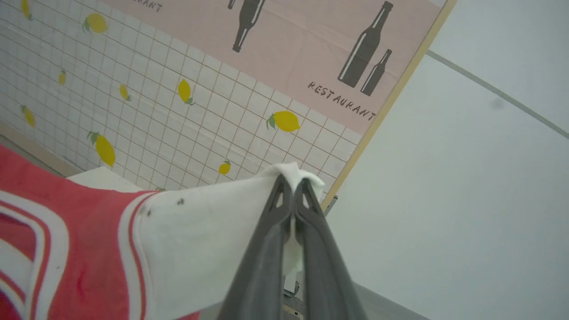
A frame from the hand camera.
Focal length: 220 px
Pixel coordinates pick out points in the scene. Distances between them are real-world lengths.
The distance separating the spot at pixel (198, 116) and the spot at pixel (525, 228) is roughly 1.069 meters.
The distance of the spot at pixel (372, 134) from the spot at pixel (517, 107) is about 0.473 meters.
The distance from the camera to the lemon-tiled wall located at (178, 124) is 0.605 meters.
Along the camera's viewing axis, the spot at pixel (385, 37) is 0.462 meters out.
The estimated distance from the spot at pixel (385, 37) to the lemon-tiled wall located at (178, 124) is 0.556 meters.
Seen from the camera, of the spot at pixel (372, 134) and the spot at pixel (517, 107) the further one is the spot at pixel (517, 107).
From where the picture was taken, the spot at pixel (130, 119) is about 0.630 meters away.
